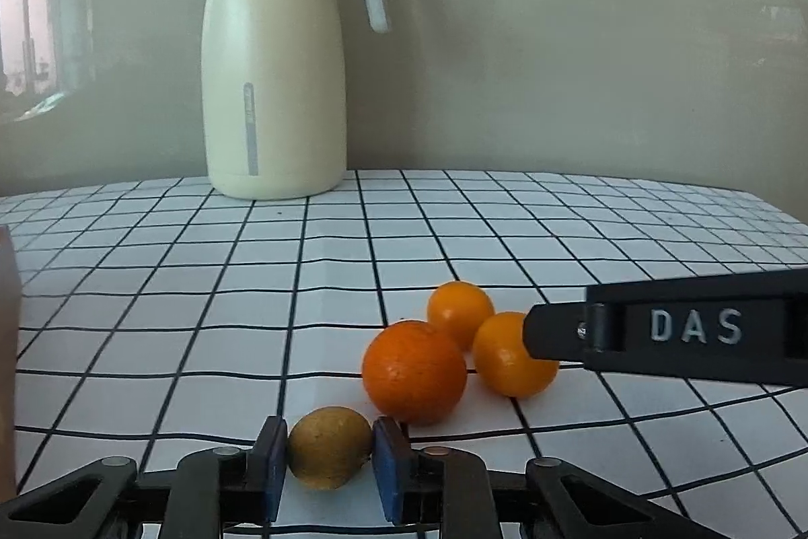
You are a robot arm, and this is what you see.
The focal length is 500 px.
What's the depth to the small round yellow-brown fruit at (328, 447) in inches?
5.3
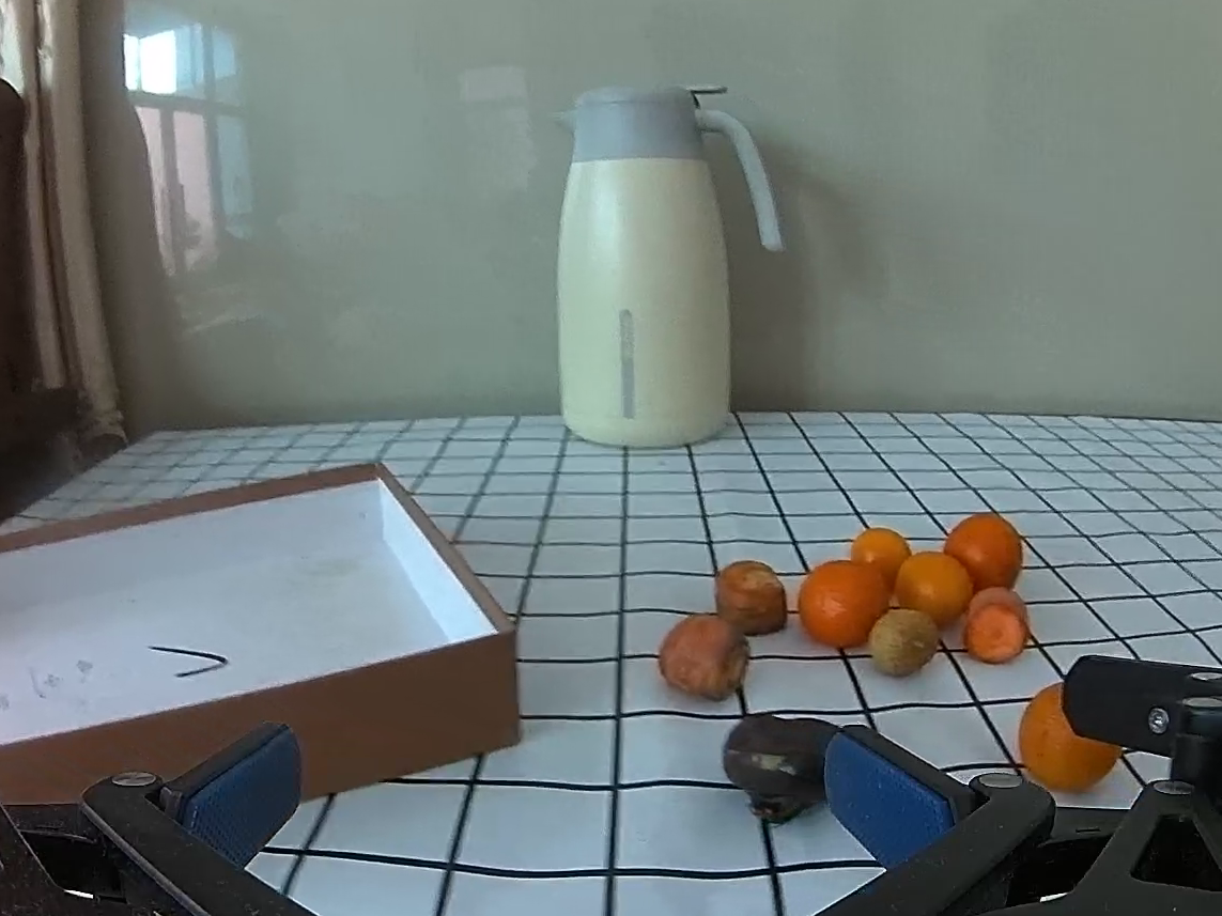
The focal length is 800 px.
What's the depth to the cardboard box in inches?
12.7
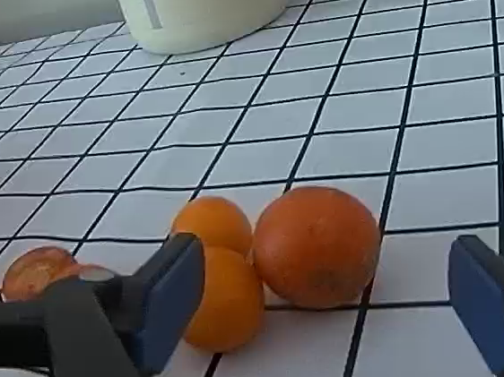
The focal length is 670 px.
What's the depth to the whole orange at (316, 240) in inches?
8.1
